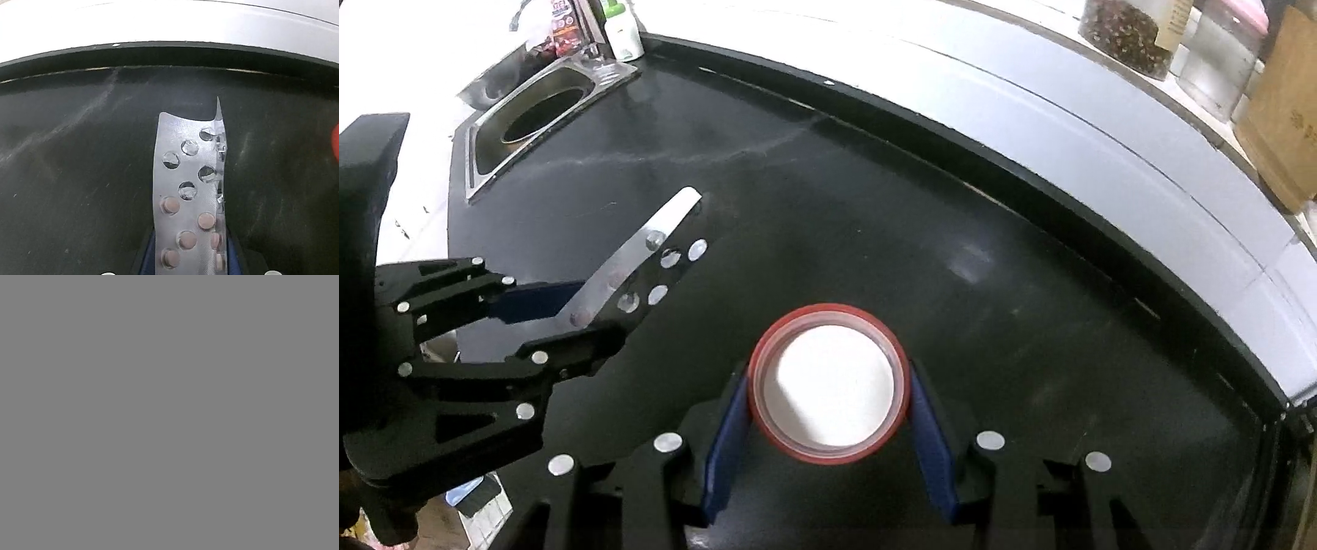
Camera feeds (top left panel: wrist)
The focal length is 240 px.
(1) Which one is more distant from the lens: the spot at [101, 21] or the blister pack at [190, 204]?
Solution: The spot at [101, 21]
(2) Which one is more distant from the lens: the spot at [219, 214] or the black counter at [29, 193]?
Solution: The black counter at [29, 193]
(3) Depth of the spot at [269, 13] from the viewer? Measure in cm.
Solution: 31 cm
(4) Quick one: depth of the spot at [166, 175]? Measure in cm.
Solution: 13 cm
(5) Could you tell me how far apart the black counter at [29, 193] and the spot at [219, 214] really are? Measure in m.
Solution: 0.24 m
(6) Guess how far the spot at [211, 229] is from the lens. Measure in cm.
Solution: 11 cm
